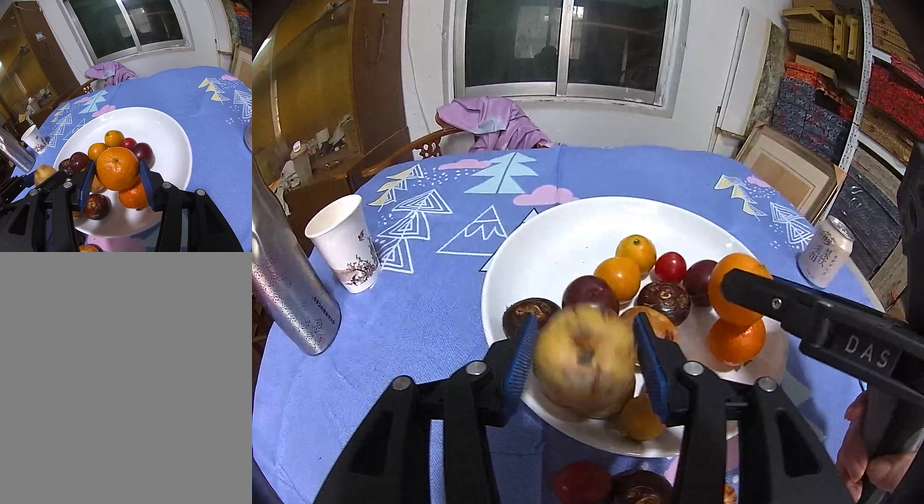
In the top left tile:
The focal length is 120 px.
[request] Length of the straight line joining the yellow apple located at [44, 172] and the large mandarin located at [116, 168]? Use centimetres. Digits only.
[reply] 12.6
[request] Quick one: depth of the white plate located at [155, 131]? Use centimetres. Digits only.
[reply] 22.4
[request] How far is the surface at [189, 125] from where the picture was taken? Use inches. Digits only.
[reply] 8.8
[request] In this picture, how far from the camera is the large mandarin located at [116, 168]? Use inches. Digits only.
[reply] 4.1
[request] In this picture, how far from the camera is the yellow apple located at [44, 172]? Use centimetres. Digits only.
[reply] 14.1
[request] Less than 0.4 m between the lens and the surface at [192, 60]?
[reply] no
